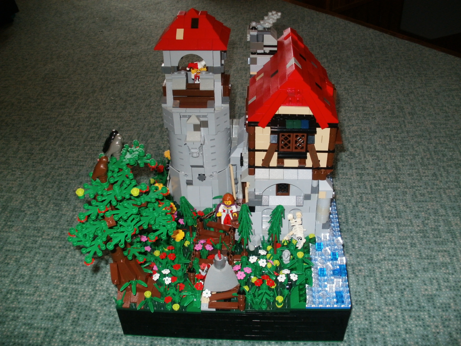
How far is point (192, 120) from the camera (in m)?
0.559
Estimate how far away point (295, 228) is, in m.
0.570
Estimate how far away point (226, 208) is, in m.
0.588
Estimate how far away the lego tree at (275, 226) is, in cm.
55.5
